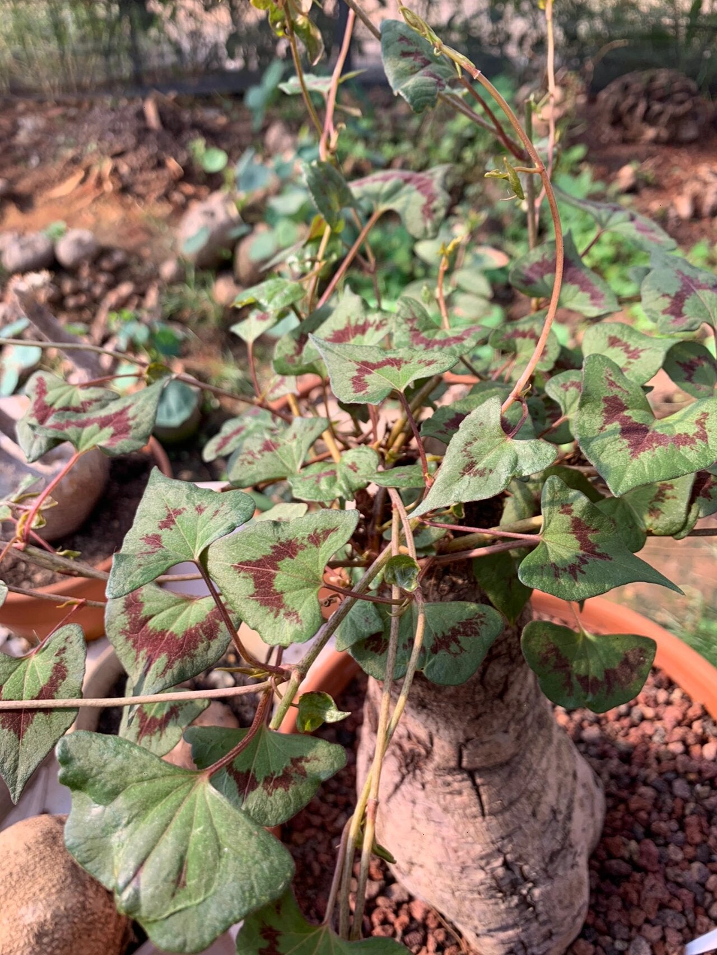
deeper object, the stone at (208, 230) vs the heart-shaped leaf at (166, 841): The stone.
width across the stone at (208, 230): 71 mm.
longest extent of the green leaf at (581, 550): 49 mm.
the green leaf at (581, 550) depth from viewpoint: 325 mm.
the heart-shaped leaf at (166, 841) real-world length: 70 mm.
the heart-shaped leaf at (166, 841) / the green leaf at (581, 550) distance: 154 mm.
